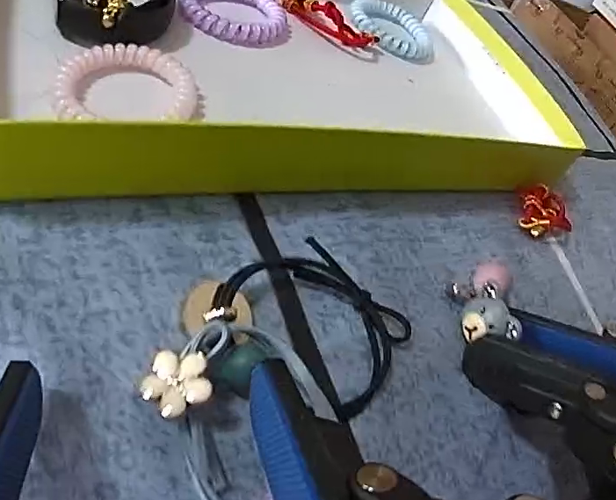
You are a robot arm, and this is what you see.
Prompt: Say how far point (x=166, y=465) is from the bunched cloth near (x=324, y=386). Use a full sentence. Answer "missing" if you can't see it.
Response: missing

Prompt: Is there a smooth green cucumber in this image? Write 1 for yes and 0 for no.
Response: 0

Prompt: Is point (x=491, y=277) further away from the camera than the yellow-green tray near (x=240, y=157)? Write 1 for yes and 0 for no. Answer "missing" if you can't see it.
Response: 1

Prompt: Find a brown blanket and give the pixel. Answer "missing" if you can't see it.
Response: missing

